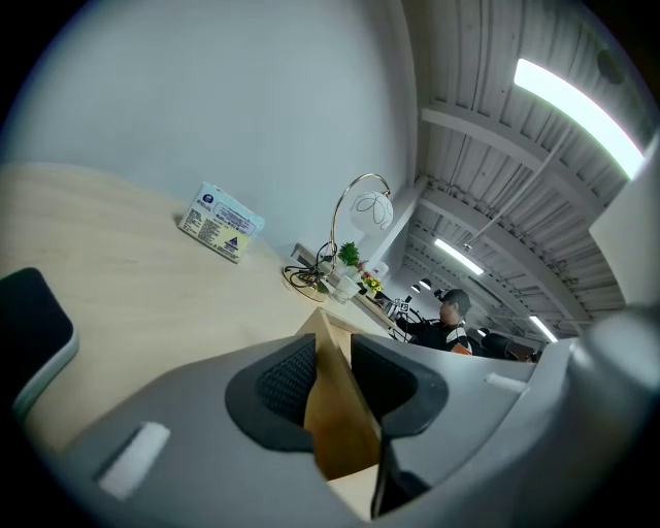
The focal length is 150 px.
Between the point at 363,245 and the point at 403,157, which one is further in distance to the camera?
the point at 363,245

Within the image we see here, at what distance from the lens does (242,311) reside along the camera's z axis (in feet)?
0.587

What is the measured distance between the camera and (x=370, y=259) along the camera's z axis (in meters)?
2.419

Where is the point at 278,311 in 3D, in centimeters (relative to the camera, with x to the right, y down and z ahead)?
(-8.7, 8.1, 23.7)

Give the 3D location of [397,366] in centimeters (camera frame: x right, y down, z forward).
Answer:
(3.2, 5.2, 6.5)

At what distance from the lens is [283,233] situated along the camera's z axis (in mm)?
1196

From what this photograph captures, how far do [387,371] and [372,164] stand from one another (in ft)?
5.861

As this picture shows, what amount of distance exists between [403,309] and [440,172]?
248.9 centimetres

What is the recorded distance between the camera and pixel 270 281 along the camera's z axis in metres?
0.311

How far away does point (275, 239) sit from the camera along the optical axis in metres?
1.175

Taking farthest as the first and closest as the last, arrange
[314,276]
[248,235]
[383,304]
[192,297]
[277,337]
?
1. [383,304]
2. [314,276]
3. [248,235]
4. [277,337]
5. [192,297]

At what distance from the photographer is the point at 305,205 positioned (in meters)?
1.187

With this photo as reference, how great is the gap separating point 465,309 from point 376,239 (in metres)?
1.770

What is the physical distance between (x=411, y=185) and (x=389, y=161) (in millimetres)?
995

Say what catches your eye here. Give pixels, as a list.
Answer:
- box (336, 411)

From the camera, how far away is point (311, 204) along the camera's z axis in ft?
4.019

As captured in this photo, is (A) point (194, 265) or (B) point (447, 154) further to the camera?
(B) point (447, 154)

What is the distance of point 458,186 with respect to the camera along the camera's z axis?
6.602 feet
